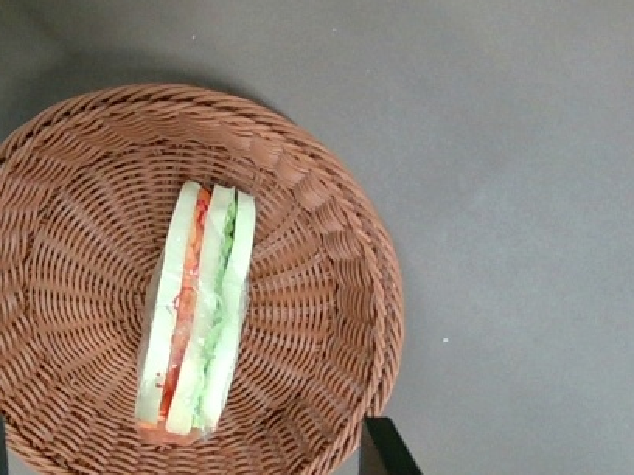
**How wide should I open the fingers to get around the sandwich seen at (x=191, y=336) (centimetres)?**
5.0 cm.

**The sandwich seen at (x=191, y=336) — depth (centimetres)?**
32.8 cm.

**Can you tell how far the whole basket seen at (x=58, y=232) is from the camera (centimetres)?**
41.5 cm.

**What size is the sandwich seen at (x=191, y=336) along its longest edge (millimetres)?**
152 mm.

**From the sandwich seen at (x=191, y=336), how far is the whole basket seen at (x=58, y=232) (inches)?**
5.6 in.

